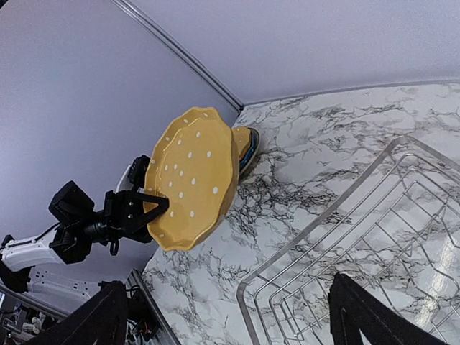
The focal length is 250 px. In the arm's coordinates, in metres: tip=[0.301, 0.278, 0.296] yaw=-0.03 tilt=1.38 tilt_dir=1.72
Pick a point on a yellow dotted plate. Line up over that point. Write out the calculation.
Yellow dotted plate: at (192, 170)
Going straight down, the gripper lands at: (373, 333)
Offset right in the picture: about -0.103 m
Offset up in the picture: about 0.206 m
Picture right, in the arm's axes = (cos(yaw), sin(yaw)) = (cos(-0.03), sin(-0.03)) = (1.000, -0.030)
Picture up, in the arm's axes = (-sin(yaw), cos(yaw)) = (0.030, 1.000)
Move = offset right * picture right + offset up * picture up = -0.103 * (1.000, -0.030) + 0.206 * (0.030, 1.000) = (-0.097, 0.209) m
Goal = tip + move = (0.301, 0.278) + (-0.097, 0.209) = (0.204, 0.487) m
Length of the move = sqrt((-0.097)^2 + 0.209^2) = 0.230 m
Lined up before moving (within 0.02 m)? 0.230 >= 0.02, so no
